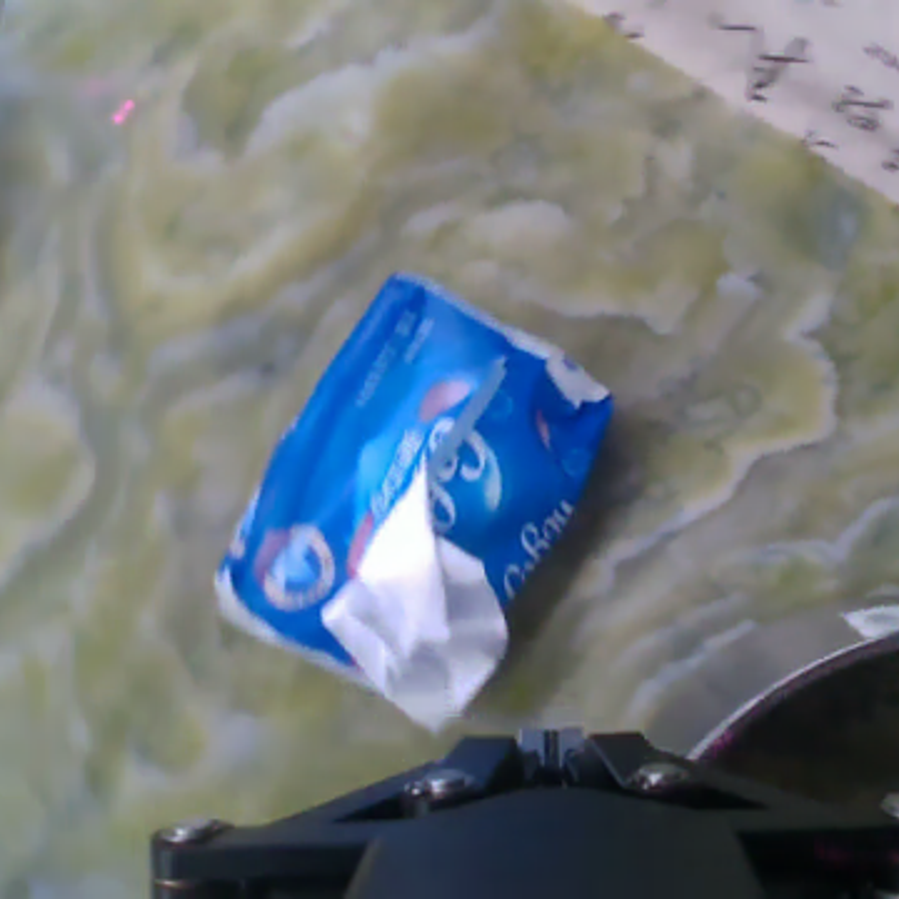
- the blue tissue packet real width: 10.6 cm
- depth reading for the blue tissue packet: 40.4 cm
